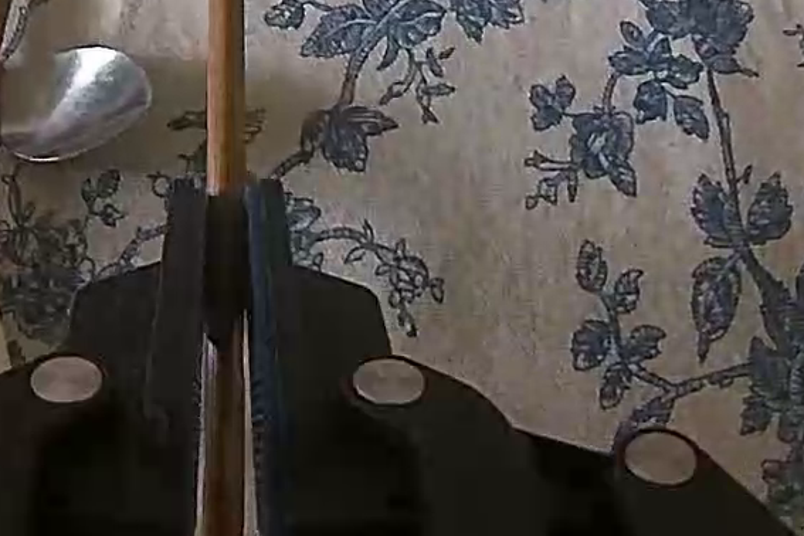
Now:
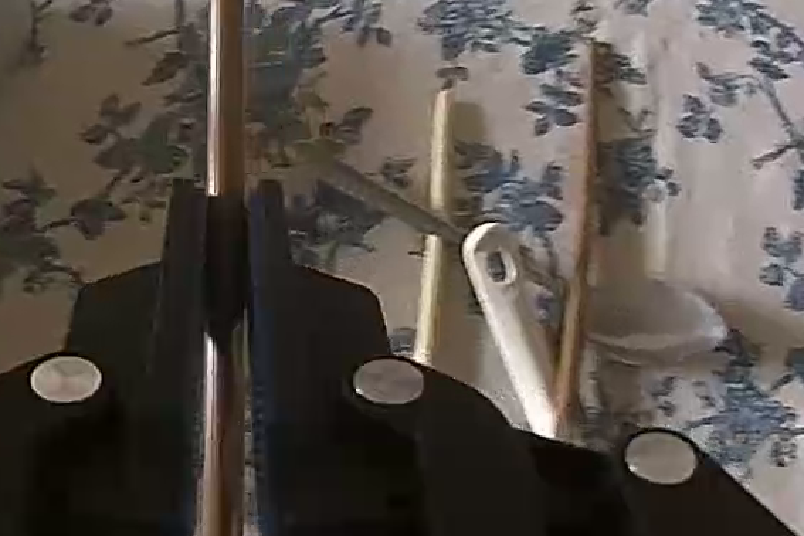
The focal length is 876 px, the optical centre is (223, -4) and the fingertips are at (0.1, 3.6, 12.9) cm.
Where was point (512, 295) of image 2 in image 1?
out of view
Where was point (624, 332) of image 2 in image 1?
[29, 118]
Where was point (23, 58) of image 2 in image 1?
out of view
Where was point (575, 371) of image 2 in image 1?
out of view
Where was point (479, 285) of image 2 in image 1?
out of view
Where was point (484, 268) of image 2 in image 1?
out of view
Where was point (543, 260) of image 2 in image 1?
out of view
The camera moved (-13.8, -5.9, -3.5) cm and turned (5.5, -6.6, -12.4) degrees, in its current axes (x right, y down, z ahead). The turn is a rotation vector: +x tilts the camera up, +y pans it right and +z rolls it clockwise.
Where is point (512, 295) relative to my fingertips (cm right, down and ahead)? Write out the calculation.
In image 1: out of view, so can't triangulate
Estimated depth ≈ 22.7 cm
Right of the camera ≈ 8.2 cm
Down from the camera ≈ 8.4 cm
From the fingertips = (right, down, depth) - fingertips = (8.2, 8.4, 22.7) - (0.1, 3.6, 12.9) = (8.1, 4.8, 9.8) cm
Between the fingers? no
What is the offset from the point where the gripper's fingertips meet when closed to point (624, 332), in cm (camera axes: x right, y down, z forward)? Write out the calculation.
In image 1: (29, 118)
Lens distortion: too large to triangulate
Estimated depth ≈ 22.1 cm
Right of the camera ≈ 11.6 cm
Down from the camera ≈ 9.7 cm
From the fingertips = (right, down, depth) - fingertips = (11.6, 9.7, 22.1) - (0.1, 3.6, 12.9) = (11.5, 6.1, 9.2) cm
Between the fingers? no
